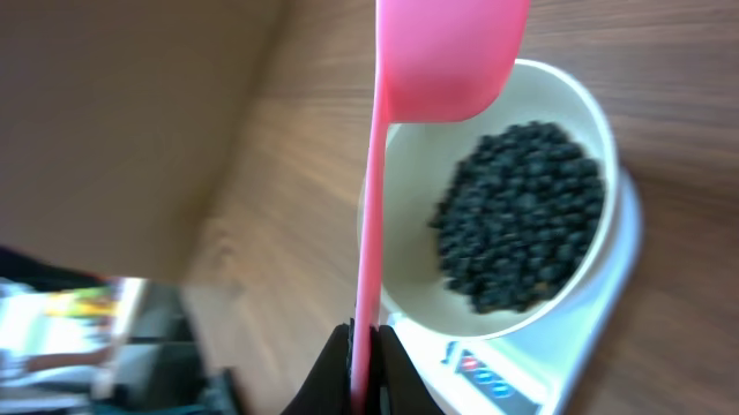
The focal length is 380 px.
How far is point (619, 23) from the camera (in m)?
0.273
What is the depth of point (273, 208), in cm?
64.8
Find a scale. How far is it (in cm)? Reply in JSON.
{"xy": [509, 375], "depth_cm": 25.5}
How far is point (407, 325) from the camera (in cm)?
33.9
